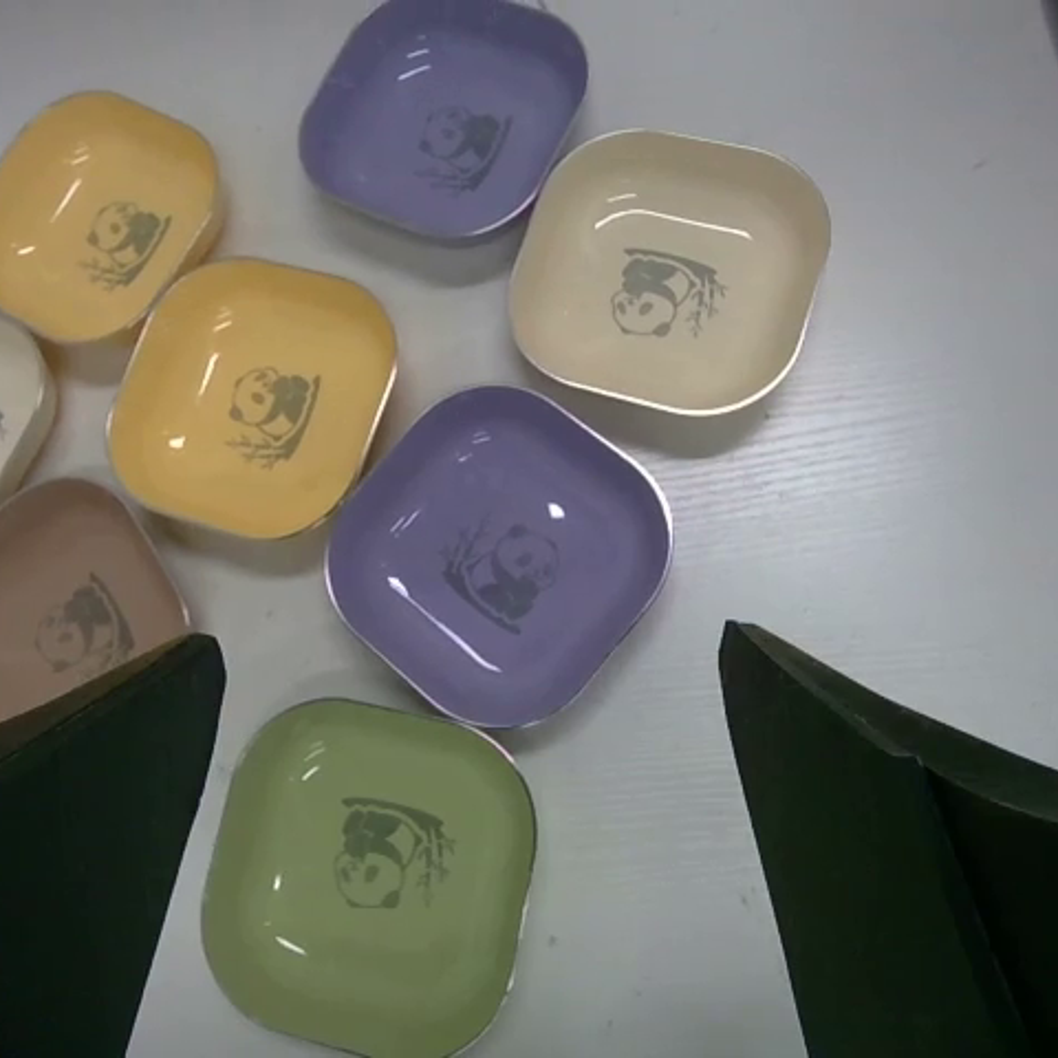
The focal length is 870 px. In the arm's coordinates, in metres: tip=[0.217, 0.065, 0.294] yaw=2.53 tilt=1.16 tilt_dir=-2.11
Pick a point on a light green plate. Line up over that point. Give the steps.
Light green plate: pixel (375, 843)
Going straight down, the gripper lands at: (593, 735)
Error right in the picture ≈ -0.102 m
Error up in the picture ≈ -0.047 m
Picture right, in the arm's axes = (cos(yaw), sin(yaw)) = (cos(2.53), sin(2.53)) = (-0.819, 0.574)
Picture up, in the arm's axes = (-sin(yaw), cos(yaw)) = (-0.574, -0.819)
Move = error right · picture right + error up · picture up = -0.102 · (-0.819, 0.574) + (-0.047) · (-0.574, -0.819) = (0.111, -0.020) m
New position = tip + move = (0.217, 0.065) + (0.111, -0.020) = (0.328, 0.045) m
Length of the move = √(0.111² + (-0.020)²) = 0.113 m
Already lined up (within 0.02 m)? 0.113 ≥ 0.02, so no
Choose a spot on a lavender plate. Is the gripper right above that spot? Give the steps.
Lavender plate: pixel (503, 549)
Going straight down, the gripper lands at: (593, 735)
Error right in the picture ≈ -0.040 m
Error up in the picture ≈ 0.090 m
Picture right, in the arm's axes = (cos(yaw), sin(yaw)) = (cos(2.53), sin(2.53)) = (-0.819, 0.574)
Picture up, in the arm's axes = (-sin(yaw), cos(yaw)) = (-0.574, -0.819)
Move = error right · picture right + error up · picture up = -0.040 · (-0.819, 0.574) + 0.090 · (-0.574, -0.819) = (-0.019, -0.097) m
New position = tip + move = (0.217, 0.065) + (-0.019, -0.097) = (0.198, -0.032) m
Length of the move = √((-0.019)² + (-0.097)²) = 0.099 m
Lined up (within 0.02 m)? 0.099 ≥ 0.02, so no
